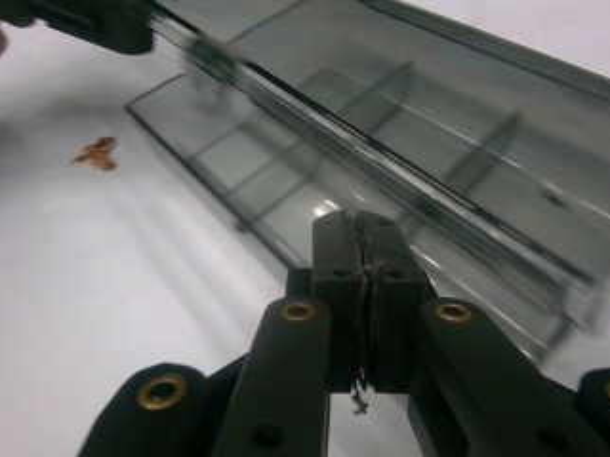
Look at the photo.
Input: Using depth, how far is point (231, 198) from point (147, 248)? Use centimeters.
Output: It comes to 4.5 cm.
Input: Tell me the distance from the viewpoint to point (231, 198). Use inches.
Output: The camera is 7.9 in from point (231, 198).
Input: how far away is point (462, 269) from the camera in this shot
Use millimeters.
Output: 160 mm or so.
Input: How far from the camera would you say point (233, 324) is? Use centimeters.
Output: It's 16.5 cm away.
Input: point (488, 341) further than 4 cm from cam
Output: yes
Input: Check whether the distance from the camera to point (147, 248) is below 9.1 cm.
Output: no
